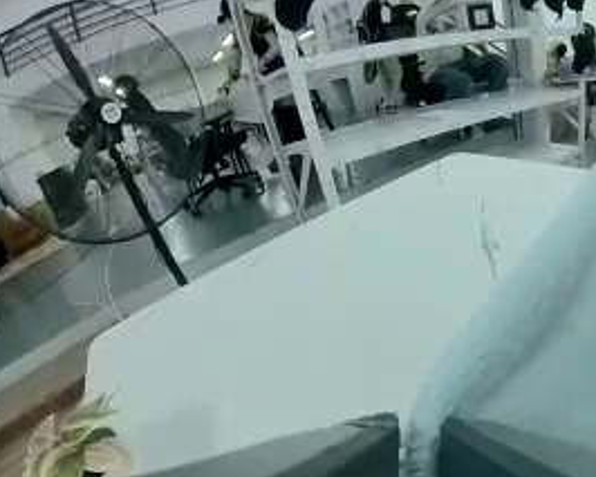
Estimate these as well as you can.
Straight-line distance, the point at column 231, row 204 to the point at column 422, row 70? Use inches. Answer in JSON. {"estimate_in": 70.7}
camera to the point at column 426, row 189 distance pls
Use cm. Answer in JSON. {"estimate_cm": 50.6}
